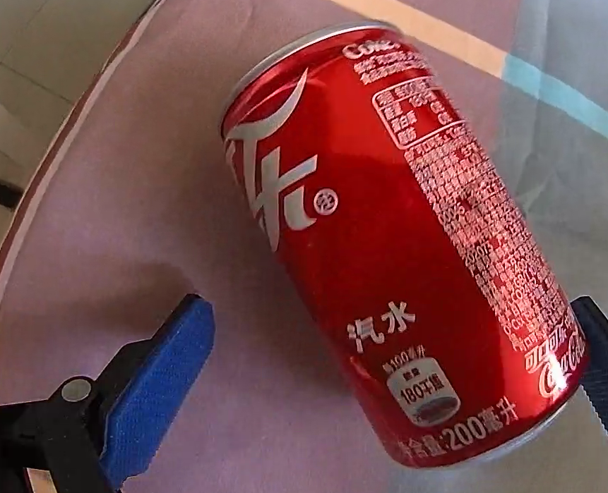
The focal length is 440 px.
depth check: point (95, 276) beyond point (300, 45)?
yes
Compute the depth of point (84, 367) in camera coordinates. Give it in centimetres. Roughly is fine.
approximately 12 cm
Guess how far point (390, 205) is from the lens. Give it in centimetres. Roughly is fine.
approximately 8 cm
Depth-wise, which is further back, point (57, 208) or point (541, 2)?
point (541, 2)
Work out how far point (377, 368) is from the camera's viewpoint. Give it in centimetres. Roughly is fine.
approximately 9 cm
